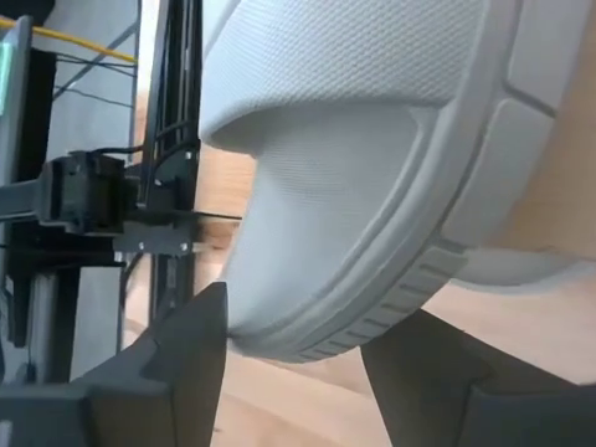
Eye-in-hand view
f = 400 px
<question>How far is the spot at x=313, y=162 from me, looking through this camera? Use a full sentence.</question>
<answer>From the viewpoint of this photo, the spot at x=313, y=162 is 3.2 inches away.</answer>
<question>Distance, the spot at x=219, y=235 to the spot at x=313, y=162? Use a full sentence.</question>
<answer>The Euclidean distance from the spot at x=219, y=235 to the spot at x=313, y=162 measures 15.0 inches.</answer>
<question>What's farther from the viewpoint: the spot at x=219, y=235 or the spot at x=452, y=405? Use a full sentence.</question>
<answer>As for the spot at x=219, y=235 and the spot at x=452, y=405, the farther away is the spot at x=219, y=235.</answer>
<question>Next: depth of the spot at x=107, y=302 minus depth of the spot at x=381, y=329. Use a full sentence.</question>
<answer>The additional distance from the camera to the spot at x=107, y=302, beyond the spot at x=381, y=329, is 25.5 inches.</answer>
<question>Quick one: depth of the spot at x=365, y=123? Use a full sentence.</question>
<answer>From the lens, the spot at x=365, y=123 is about 2.9 inches away.</answer>
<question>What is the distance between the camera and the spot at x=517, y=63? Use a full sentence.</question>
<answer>The z-distance from the camera to the spot at x=517, y=63 is 2.7 inches.</answer>
